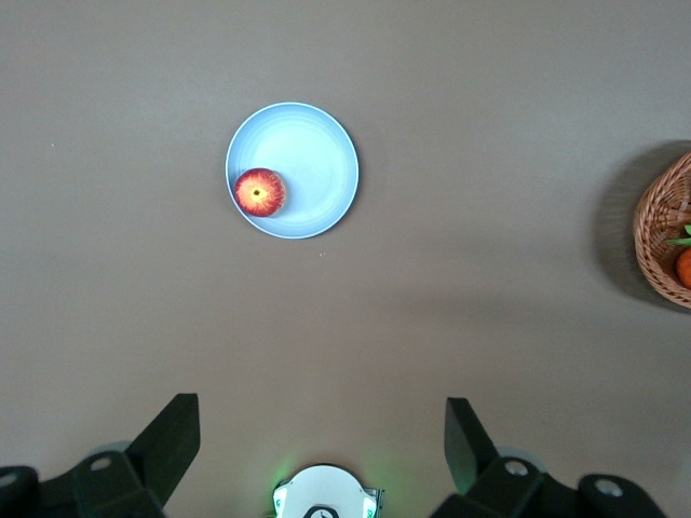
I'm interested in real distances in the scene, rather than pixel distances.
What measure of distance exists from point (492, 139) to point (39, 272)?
76.2 cm

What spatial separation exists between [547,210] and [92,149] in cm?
71.1

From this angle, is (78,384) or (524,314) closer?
(524,314)

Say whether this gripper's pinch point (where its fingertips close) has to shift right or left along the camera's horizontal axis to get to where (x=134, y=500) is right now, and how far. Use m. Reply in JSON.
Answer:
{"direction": "left", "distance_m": 0.033}

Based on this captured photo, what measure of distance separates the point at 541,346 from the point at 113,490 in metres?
0.705

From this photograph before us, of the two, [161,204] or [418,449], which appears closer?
[161,204]

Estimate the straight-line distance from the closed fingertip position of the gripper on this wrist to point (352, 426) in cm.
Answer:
61.1

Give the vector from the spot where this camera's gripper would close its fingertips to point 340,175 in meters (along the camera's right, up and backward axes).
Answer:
(-0.002, 0.195, -0.465)

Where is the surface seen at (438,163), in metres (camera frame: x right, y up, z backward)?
(0.136, 0.151, -0.631)

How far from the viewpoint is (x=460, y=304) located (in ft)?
2.220

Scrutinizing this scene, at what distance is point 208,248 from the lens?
2.210ft

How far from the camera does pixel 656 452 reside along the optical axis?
2.357 feet

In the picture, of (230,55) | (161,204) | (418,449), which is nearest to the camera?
(230,55)

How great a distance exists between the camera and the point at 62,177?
657 millimetres

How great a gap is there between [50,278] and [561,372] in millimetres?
871

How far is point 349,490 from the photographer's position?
742mm

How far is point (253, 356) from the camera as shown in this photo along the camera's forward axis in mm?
711

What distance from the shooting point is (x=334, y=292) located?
68.1 cm

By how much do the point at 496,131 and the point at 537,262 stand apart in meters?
0.214

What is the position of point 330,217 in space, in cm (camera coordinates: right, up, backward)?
(-2.7, 7.0, -63.9)

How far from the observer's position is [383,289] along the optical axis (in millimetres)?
676

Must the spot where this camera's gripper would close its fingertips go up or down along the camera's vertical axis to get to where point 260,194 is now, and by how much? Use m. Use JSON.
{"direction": "up", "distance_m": 0.159}

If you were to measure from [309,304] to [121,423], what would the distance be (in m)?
0.416

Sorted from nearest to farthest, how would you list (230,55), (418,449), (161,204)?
(230,55) < (161,204) < (418,449)

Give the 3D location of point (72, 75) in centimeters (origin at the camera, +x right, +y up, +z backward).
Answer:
(-41.5, 28.4, -62.3)

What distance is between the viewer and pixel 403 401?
2.355 ft
